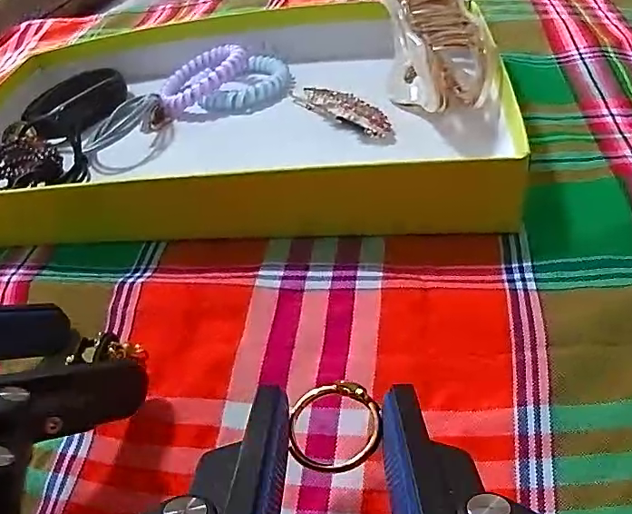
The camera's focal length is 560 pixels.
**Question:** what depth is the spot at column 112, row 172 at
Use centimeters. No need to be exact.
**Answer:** 25 centimeters.

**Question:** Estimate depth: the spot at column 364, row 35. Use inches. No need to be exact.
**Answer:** 11 inches.

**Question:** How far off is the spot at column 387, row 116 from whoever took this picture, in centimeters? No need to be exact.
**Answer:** 25 centimeters.

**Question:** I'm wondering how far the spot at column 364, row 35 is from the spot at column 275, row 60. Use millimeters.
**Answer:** 51 millimeters.

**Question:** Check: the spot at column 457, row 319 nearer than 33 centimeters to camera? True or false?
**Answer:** True.

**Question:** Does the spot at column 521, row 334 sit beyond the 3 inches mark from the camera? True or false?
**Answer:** True.

